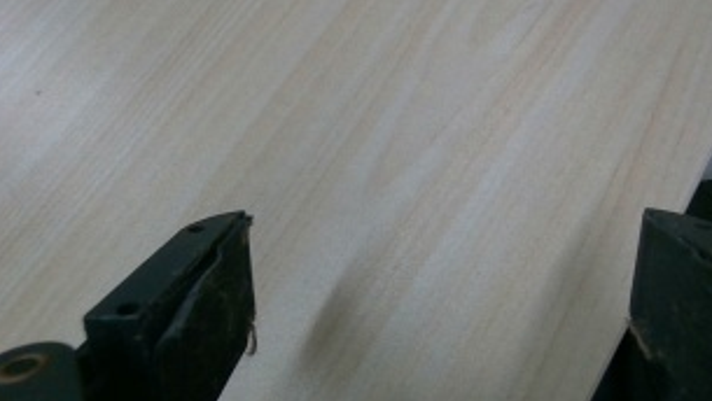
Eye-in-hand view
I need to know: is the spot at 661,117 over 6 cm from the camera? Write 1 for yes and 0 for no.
1
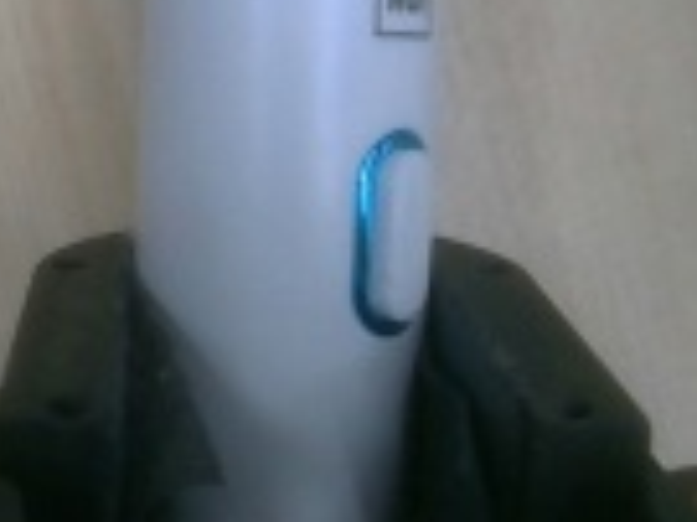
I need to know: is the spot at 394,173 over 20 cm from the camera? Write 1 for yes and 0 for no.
0
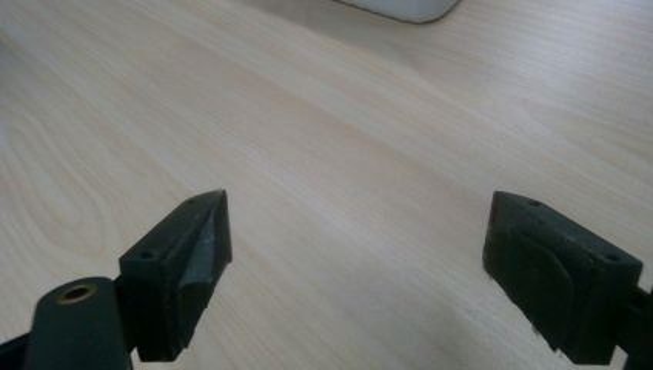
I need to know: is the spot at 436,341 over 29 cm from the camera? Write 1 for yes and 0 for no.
0
